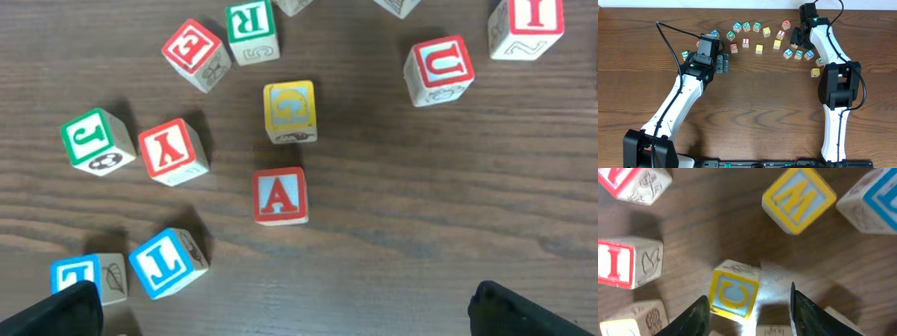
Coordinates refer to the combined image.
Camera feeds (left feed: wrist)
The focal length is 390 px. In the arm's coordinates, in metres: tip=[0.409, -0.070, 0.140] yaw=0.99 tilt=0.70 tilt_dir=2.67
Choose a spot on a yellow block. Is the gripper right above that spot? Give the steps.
Yellow block: pixel (289, 109)
Spot straight below the gripper: (300, 279)
Gap right in the picture ~ -0.006 m
Gap up in the picture ~ 0.099 m
Picture right, in the arm's axes = (cos(yaw), sin(yaw)) = (cos(0.99), sin(0.99)) = (0.549, 0.836)
Picture up, in the arm's axes = (-sin(yaw), cos(yaw)) = (-0.836, 0.549)
Move = gap right * picture right + gap up * picture up = -0.006 * (0.549, 0.836) + 0.099 * (-0.836, 0.549) = (-0.086, 0.049) m
New position = tip + move = (0.409, -0.070) + (-0.086, 0.049) = (0.323, -0.021) m
Length of the move = sqrt((-0.086)**2 + 0.049**2) = 0.099 m
Lined up (within 0.02 m)? 0.099 >= 0.02, so no
